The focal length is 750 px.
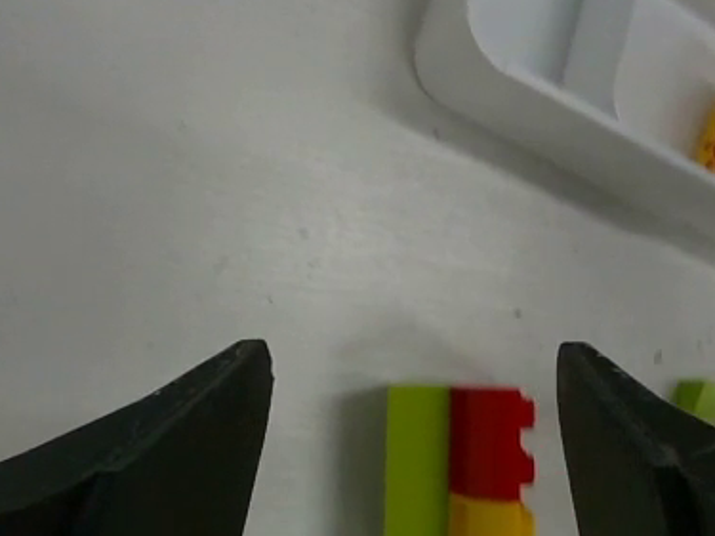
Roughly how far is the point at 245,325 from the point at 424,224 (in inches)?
2.85

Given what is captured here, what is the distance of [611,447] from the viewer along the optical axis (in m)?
0.105

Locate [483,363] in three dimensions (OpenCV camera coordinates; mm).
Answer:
(46, 35, 268)

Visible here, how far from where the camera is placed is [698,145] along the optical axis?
0.313 meters

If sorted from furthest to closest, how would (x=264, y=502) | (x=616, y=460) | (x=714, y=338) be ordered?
(x=714, y=338), (x=264, y=502), (x=616, y=460)

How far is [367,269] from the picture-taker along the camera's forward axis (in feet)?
0.840

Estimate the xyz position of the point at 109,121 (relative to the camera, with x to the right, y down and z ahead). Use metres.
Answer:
(-0.073, -0.044, 0.233)

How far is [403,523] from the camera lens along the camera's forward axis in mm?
214

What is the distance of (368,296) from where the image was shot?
25.5cm

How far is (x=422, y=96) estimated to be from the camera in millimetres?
272

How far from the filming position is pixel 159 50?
9.49 inches

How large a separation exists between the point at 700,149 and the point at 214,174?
0.663ft

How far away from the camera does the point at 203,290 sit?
9.32 inches

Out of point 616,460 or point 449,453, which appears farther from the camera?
point 449,453

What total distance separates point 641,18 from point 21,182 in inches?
9.72

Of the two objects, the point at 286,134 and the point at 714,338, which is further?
the point at 714,338

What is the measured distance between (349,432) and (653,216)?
158mm

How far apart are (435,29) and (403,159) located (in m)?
0.046

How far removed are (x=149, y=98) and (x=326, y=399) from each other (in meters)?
0.109

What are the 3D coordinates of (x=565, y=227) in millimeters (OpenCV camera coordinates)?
(82, -16, 287)

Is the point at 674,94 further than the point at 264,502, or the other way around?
the point at 674,94

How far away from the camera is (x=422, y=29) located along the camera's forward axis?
10.54 inches

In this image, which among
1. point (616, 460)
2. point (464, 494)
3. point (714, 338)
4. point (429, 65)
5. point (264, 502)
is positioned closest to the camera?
point (616, 460)
